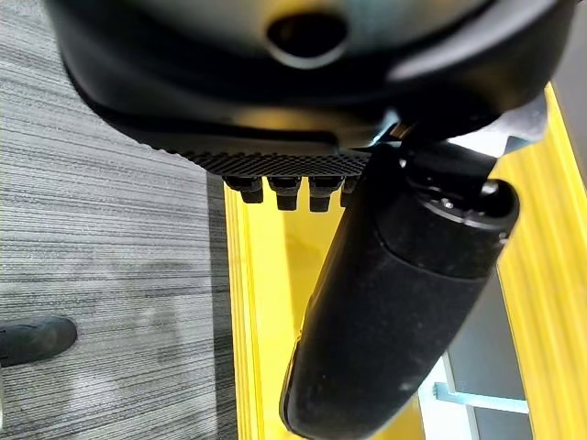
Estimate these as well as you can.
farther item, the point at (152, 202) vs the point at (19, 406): the point at (152, 202)
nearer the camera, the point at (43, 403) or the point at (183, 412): the point at (43, 403)
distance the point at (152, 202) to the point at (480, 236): 60.4 cm
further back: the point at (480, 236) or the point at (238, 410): the point at (238, 410)
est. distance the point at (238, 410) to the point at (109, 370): 22.8 cm
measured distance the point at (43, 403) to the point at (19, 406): 2.8 cm
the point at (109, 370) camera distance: 45.9 cm
